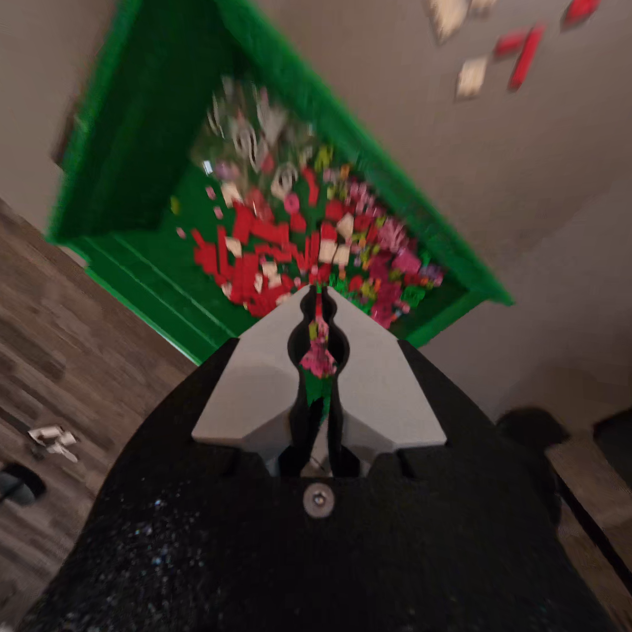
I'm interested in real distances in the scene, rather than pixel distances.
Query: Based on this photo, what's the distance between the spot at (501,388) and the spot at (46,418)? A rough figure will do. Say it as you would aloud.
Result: two hundred fifty-seven centimetres
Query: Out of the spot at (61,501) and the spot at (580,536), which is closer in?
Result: the spot at (580,536)
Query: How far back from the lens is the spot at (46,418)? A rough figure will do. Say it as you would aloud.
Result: one hundred seventy-eight centimetres
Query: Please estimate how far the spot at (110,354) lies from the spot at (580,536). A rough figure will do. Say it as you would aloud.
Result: two hundred sixty-nine centimetres
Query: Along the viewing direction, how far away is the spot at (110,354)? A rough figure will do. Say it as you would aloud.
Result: one hundred forty-six centimetres
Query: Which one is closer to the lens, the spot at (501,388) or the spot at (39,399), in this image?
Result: the spot at (501,388)
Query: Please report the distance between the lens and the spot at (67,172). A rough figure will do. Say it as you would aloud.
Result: nineteen centimetres
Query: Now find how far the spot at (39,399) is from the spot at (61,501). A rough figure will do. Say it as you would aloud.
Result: one hundred three centimetres
